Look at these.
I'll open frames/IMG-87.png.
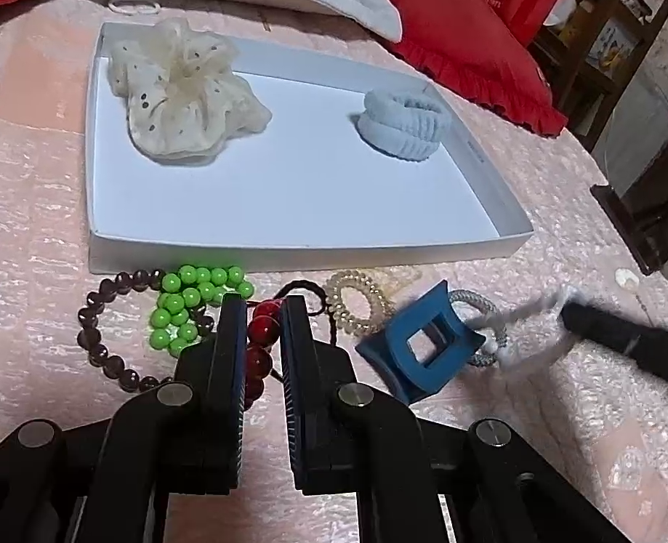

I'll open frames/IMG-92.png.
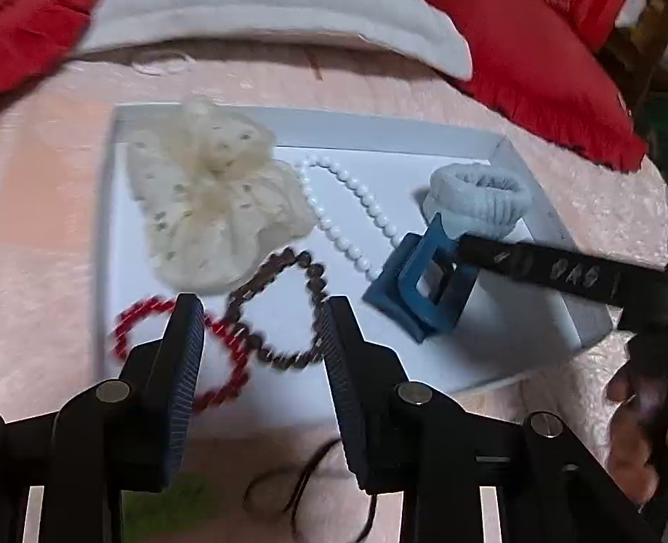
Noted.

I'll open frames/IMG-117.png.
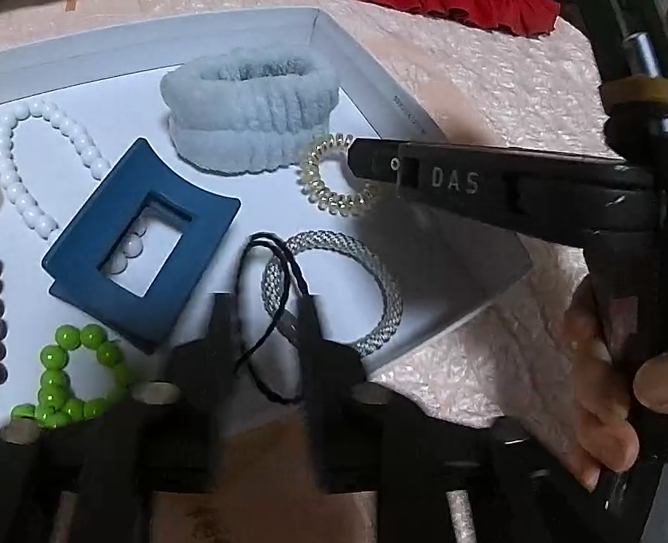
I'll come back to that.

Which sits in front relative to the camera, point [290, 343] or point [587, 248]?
point [587, 248]
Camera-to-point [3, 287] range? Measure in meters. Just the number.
0.145
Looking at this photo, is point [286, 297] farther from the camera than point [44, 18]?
Nope.
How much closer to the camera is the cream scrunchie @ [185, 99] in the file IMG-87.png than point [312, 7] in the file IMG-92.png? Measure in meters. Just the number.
0.091
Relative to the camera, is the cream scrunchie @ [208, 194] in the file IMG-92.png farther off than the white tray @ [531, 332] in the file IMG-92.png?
Nope.
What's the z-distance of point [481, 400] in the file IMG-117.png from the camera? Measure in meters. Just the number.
0.187
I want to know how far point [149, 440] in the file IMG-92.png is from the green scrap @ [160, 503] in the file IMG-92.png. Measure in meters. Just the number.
0.138
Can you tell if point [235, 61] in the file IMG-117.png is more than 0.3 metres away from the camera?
Nope.
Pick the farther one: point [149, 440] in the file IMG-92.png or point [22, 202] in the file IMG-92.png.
point [22, 202] in the file IMG-92.png
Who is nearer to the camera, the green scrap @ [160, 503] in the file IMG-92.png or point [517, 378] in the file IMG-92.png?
green scrap @ [160, 503] in the file IMG-92.png
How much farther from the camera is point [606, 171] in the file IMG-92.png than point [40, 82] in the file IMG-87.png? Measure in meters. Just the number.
0.256
